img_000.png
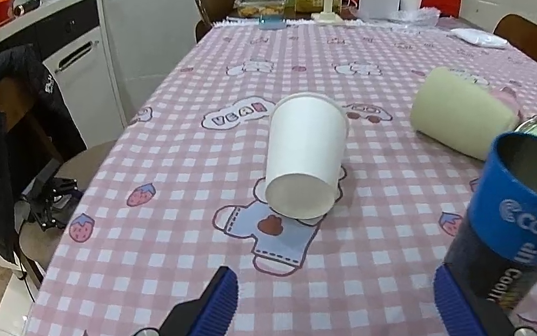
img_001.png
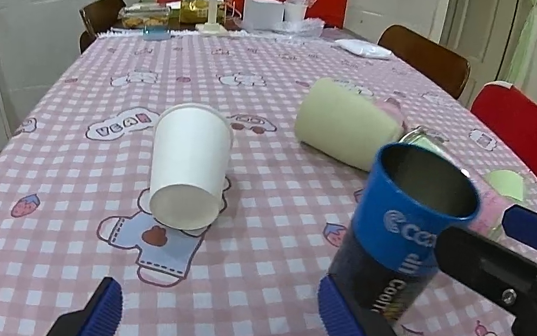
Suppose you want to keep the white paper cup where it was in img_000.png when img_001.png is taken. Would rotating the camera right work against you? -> yes
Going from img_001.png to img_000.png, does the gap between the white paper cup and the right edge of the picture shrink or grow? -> shrink
